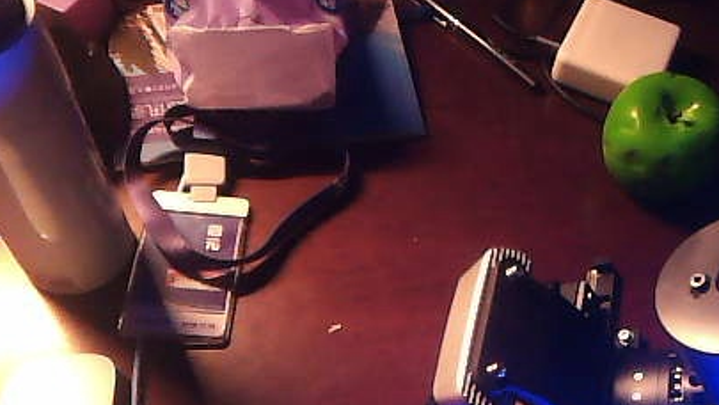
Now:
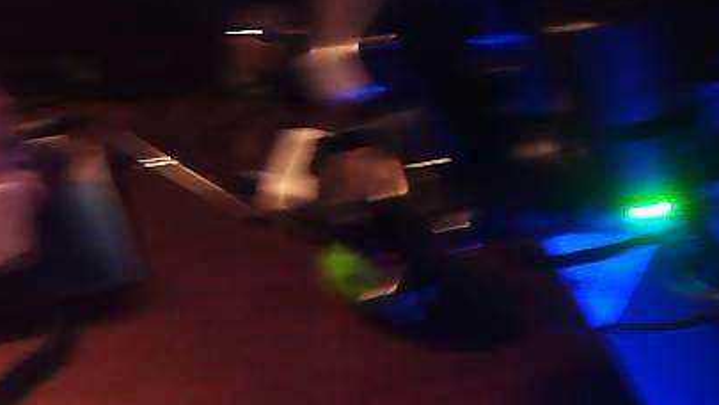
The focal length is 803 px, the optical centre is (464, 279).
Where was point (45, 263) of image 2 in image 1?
[339, 108]
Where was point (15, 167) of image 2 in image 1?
[323, 12]
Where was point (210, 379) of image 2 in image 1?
[476, 237]
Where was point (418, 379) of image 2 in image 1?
hidden
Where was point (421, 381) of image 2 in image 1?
hidden
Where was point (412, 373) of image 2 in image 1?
hidden
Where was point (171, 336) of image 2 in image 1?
[444, 191]
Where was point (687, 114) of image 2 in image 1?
moved
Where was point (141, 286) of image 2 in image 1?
[420, 140]
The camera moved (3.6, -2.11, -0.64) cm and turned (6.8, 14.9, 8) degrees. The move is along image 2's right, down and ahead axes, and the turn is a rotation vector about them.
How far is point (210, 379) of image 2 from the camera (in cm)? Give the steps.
Same point in image 1: (476, 237)
Lens distortion: small
With the camera's turn undone = (476, 237) rotated by (-6.8, -14.9, -8) degrees = (264, 347)
Parallax in x = 264 − 210 = 54 px
Pixels from centre = 264 − 464 = -200 px
Depth = (focal length × move right − pixels from centre × move ahead) / parallax = (803 × 3.6 − (-200) × (-0.64)) / 54 = (2890.8 − 128) / 54 = 2762.8 / 54 = 51.2 cm
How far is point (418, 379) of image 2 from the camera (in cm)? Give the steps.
Same point in image 1: hidden, so can't triangulate
Depth by eye ≈ 55.1 cm
